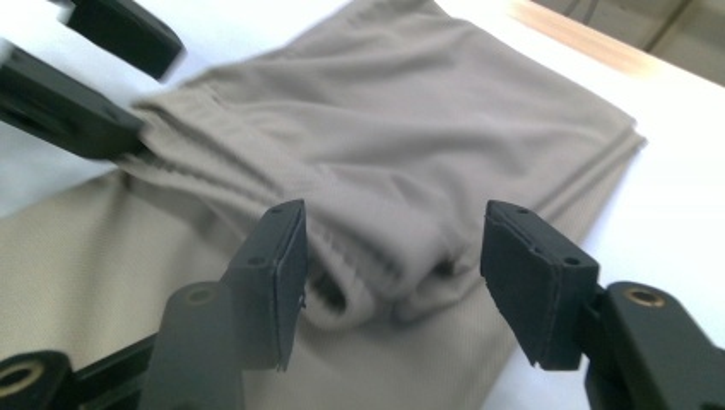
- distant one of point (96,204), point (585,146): point (585,146)
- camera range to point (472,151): 0.171 m
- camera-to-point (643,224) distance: 0.169 m
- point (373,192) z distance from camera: 0.142 m
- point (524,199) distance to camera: 0.160 m
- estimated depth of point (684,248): 0.163 m
